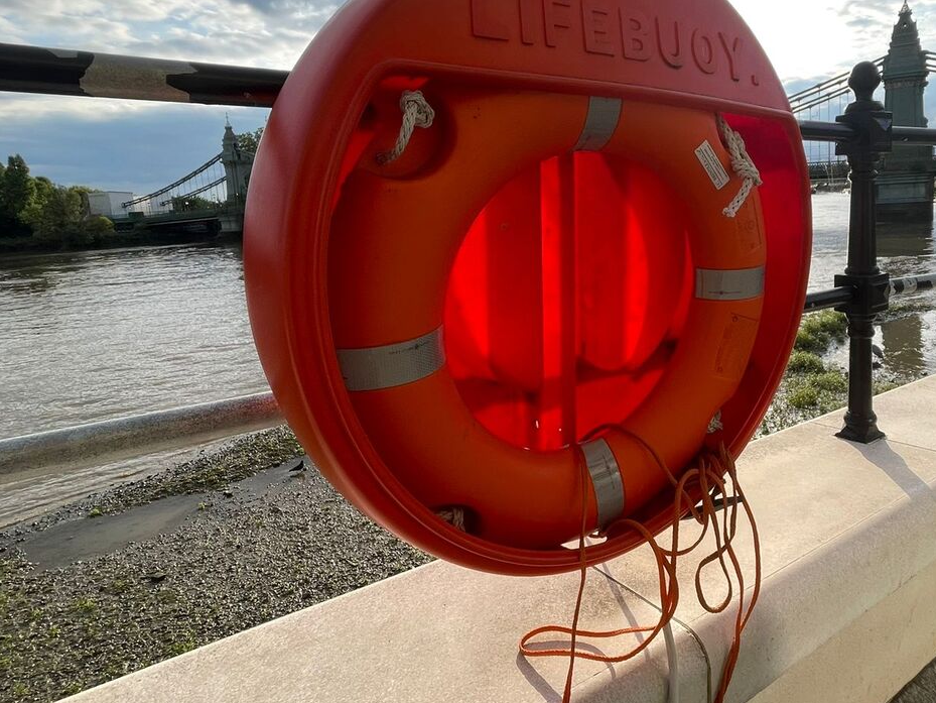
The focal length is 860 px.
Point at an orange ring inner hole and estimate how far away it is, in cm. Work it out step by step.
Pixel: (568, 298)
Edge pixels: (507, 440), (628, 161)
Size in the image = √((628 - 507)² + (440 - 161)²) = 304 px
Physical size ≈ 42.9 cm
Depth = focal length · physical size / size in the image = 860 · 42.9 / 304 = 121.4 cm
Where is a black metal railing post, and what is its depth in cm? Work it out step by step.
Pixel: (864, 252)
Edge pixels: (860, 442), (864, 64)
Size in the image = √((864 - 860)² + (442 - 64)²) = 378 px
Physical size ≈ 77.3 cm
Depth = focal length · physical size / size in the image = 860 · 77.3 / 378 = 175.9 cm
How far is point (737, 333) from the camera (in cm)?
118.7
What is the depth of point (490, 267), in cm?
115.9
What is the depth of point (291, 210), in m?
0.87
